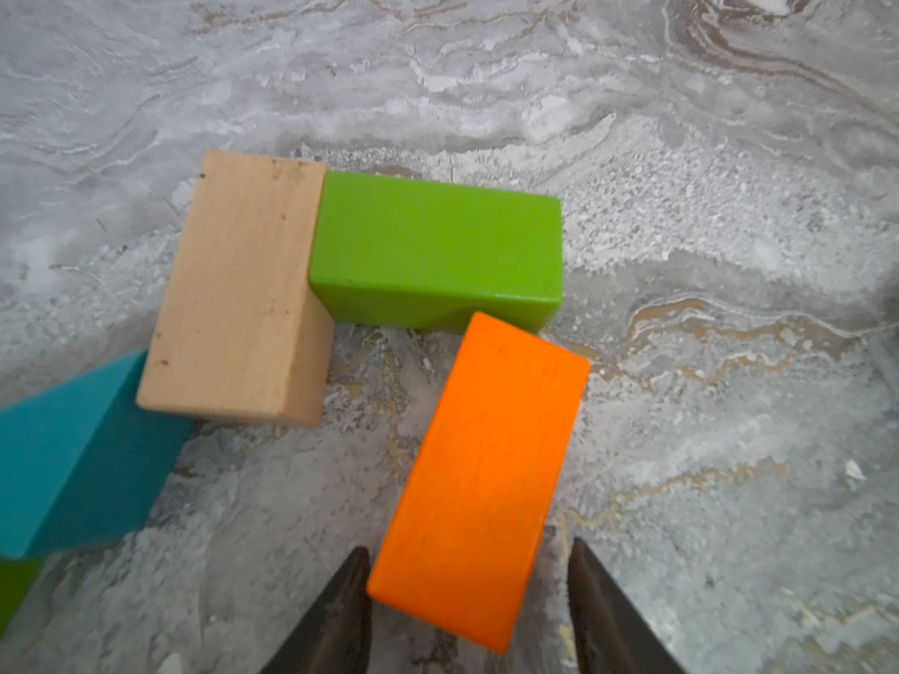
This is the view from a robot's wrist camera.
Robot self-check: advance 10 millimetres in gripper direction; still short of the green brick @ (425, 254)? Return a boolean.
true

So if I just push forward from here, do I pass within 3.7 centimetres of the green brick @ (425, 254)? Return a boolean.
false

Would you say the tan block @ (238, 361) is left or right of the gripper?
Left, that's it.

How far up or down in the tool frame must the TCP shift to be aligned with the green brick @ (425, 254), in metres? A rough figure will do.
You'd move 0.07 metres up.

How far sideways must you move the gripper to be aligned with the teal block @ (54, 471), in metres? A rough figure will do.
Just about 0.08 metres left.

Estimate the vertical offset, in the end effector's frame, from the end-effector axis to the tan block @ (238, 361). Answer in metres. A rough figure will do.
You'd move 0.05 metres up.

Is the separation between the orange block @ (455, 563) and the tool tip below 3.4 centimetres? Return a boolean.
true

